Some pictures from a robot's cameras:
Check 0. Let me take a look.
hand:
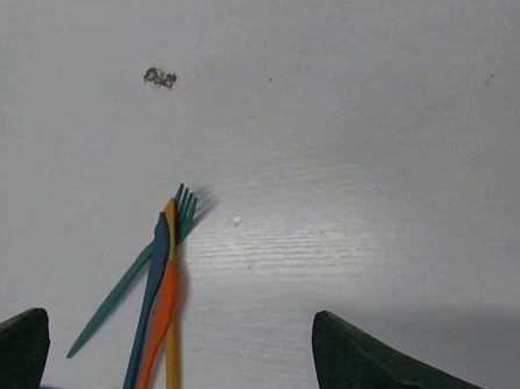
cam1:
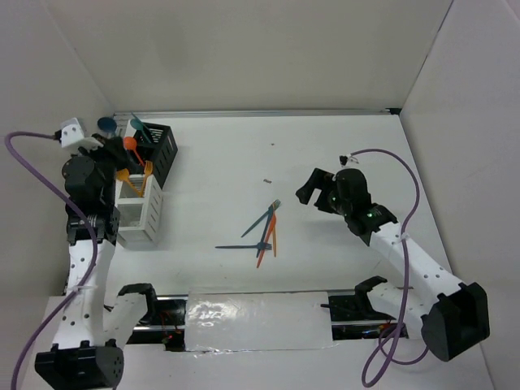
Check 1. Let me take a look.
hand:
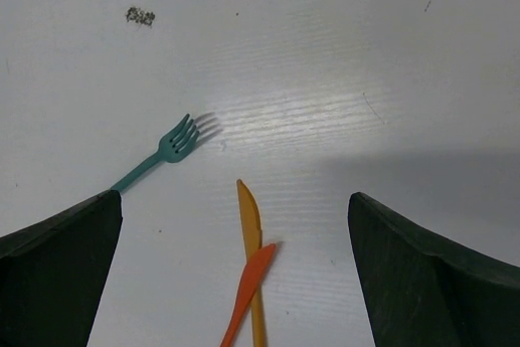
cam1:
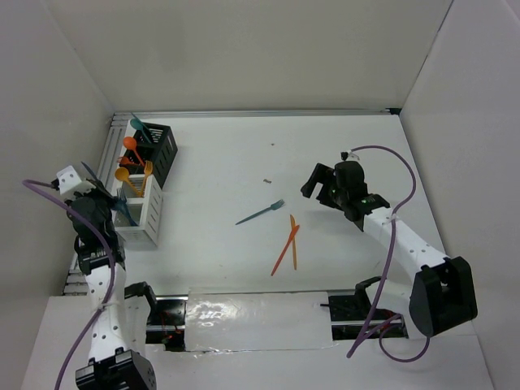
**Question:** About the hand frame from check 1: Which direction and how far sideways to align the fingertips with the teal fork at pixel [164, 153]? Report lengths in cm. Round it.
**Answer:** left: 6 centimeters

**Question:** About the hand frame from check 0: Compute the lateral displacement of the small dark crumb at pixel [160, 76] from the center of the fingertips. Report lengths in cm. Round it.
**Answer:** left: 2 centimeters

